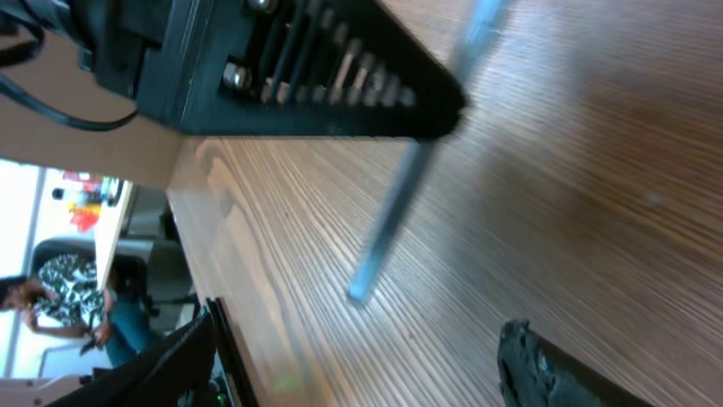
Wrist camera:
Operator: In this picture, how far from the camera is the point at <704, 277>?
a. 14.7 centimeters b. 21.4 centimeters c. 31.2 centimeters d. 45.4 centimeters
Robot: a.
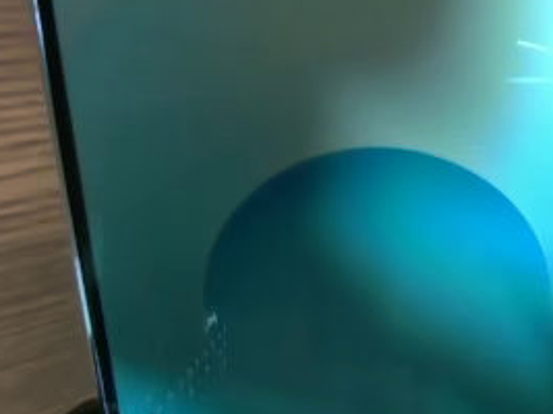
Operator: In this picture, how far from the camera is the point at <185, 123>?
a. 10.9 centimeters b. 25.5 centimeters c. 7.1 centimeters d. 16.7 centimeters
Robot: c.
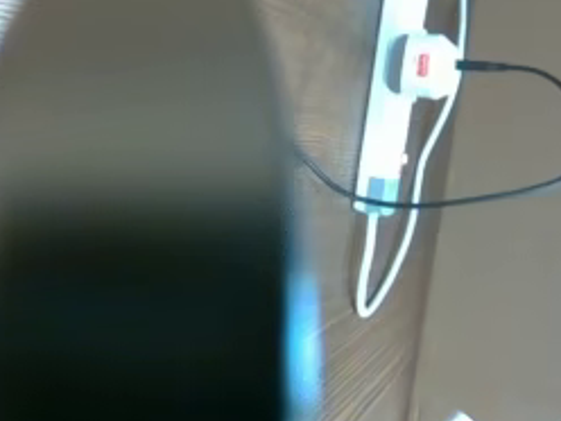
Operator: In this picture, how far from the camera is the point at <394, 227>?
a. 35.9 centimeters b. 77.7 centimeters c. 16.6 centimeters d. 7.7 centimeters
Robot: b.
